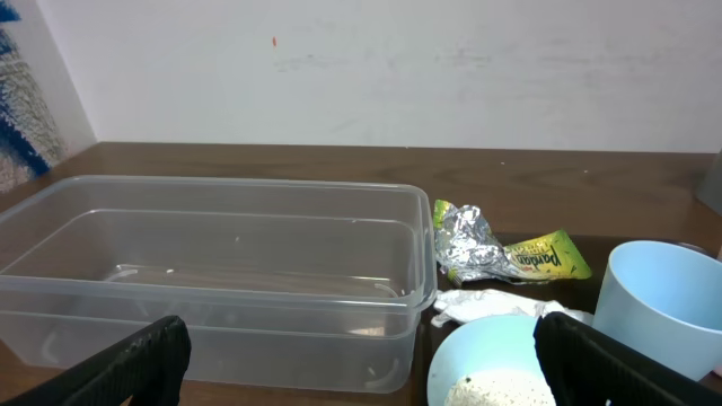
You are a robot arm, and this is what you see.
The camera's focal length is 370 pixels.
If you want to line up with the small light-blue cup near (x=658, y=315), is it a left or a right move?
right
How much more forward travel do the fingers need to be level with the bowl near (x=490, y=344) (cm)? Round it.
11
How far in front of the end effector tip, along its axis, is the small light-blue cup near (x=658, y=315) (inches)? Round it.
3
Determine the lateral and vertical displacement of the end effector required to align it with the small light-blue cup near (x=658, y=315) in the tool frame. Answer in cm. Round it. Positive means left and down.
[-16, 7]
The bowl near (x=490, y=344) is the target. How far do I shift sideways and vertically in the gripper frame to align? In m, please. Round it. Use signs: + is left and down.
[-0.08, 0.12]
